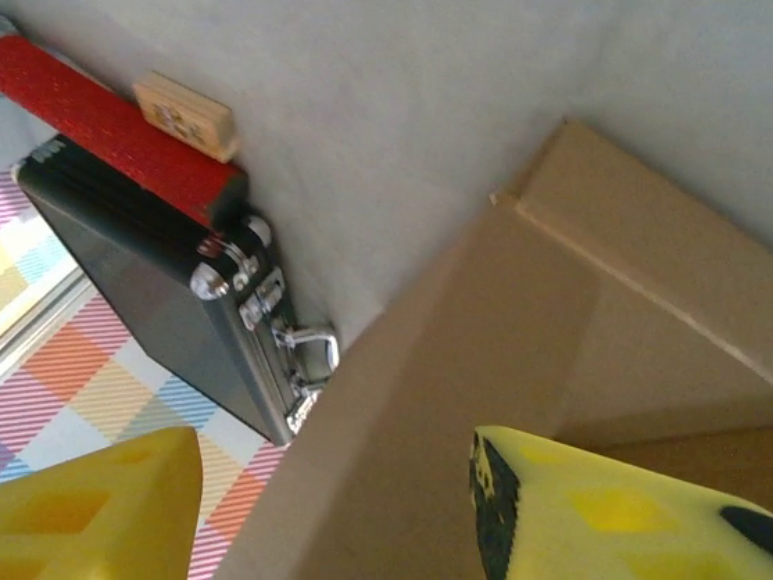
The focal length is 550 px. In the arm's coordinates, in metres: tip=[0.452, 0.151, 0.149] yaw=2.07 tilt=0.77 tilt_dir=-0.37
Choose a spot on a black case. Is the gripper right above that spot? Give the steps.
Black case: pixel (200, 296)
Where the gripper would land: (606, 70)
Error right in the picture ≈ -0.149 m
Error up in the picture ≈ -0.177 m
Picture right, in the arm's axes = (cos(yaw), sin(yaw)) = (cos(2.07), sin(2.07)) = (-0.479, 0.878)
Picture up, in the arm's axes = (-sin(yaw), cos(yaw)) = (-0.878, -0.479)
Move = error right × picture right + error up × picture up = -0.149 × (-0.479, 0.878) + (-0.177) × (-0.878, -0.479) = (0.227, -0.046) m
Target = tip + move = (0.452, 0.151) + (0.227, -0.046) = (0.679, 0.105) m
Length of the move = √(0.227² + (-0.046)²) = 0.232 m
Lined up (within 0.02 m)? 0.232 ≥ 0.02, so no
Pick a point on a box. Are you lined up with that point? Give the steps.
Box: pixel (503, 337)
Where the gripper would land: (606, 70)
Error right in the picture ≈ 0.012 m, ignoring height (the point only appears left of the landing spot because of the viewpoint)
Error up in the picture ≈ -0.037 m
Picture right, in the arm's axes = (cos(yaw), sin(yaw)) = (cos(2.07), sin(2.07)) = (-0.479, 0.878)
Picture up, in the arm's axes = (-sin(yaw), cos(yaw)) = (-0.878, -0.479)
Move = error right × picture right + error up × picture up = 0.012 × (-0.479, 0.878) + (-0.037) × (-0.878, -0.479) = (0.027, 0.028) m
Target = tip + move = (0.452, 0.151) + (0.027, 0.028) = (0.479, 0.179) m
Length of the move = √(0.027² + 0.028²) = 0.039 m
Lined up (within 0.02 m)? 0.039 ≥ 0.02, so no
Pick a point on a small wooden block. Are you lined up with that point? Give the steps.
Small wooden block: pixel (188, 115)
Where the gripper would land: (606, 70)
Error right in the picture ≈ -0.181 m
Error up in the picture ≈ -0.090 m
Picture right, in the arm's axes = (cos(yaw), sin(yaw)) = (cos(2.07), sin(2.07)) = (-0.479, 0.878)
Picture up, in the arm's axes = (-sin(yaw), cos(yaw)) = (-0.878, -0.479)
Move = error right × picture right + error up × picture up = -0.181 × (-0.479, 0.878) + (-0.090) × (-0.878, -0.479) = (0.166, -0.116) m
Target = tip + move = (0.452, 0.151) + (0.166, -0.116) = (0.618, 0.035) m
Length of the move = √(0.166² + (-0.116)²) = 0.203 m
Lined up (within 0.02 m)? 0.203 ≥ 0.02, so no
